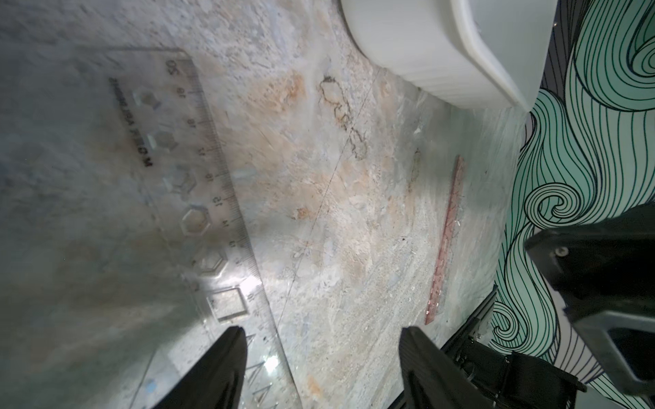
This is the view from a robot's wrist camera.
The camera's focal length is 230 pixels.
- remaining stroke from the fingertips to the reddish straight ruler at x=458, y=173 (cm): 22.1
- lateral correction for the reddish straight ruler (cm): 17.5 right
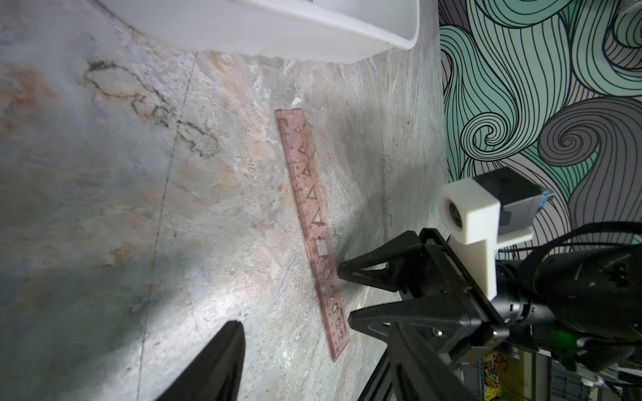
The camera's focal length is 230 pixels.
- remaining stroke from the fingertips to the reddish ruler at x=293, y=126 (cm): 11.8
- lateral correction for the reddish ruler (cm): 1.8 left
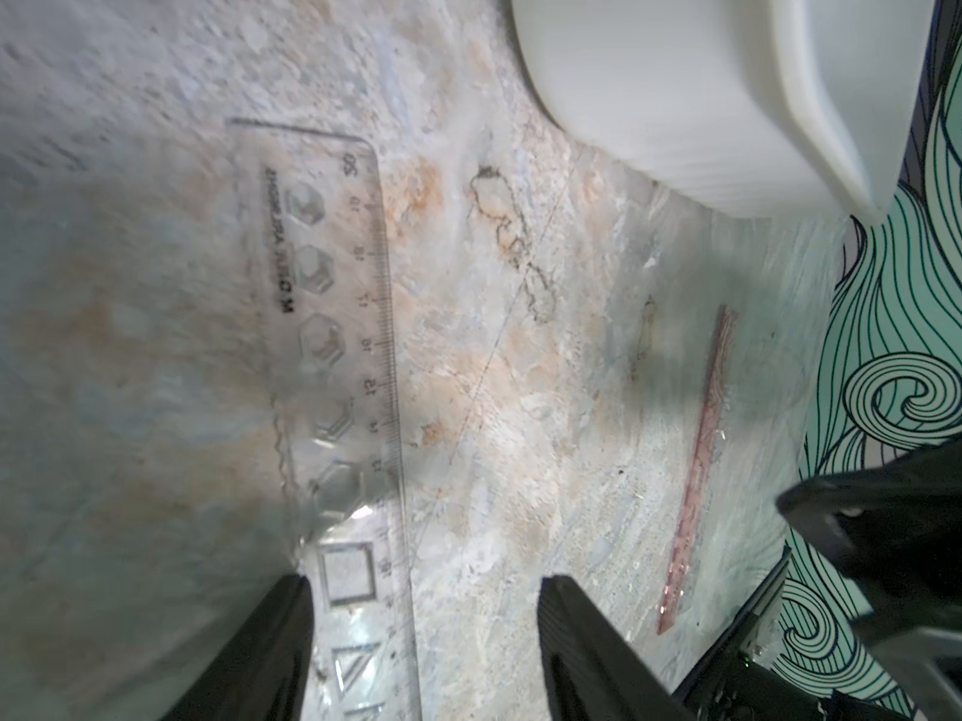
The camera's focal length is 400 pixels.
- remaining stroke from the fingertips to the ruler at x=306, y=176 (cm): 3.2
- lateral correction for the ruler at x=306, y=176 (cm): 2.5 left
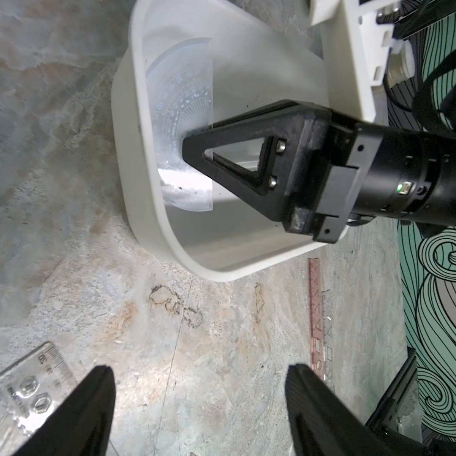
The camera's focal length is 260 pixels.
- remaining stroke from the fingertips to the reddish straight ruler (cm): 22.7
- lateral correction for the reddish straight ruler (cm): 15.7 right
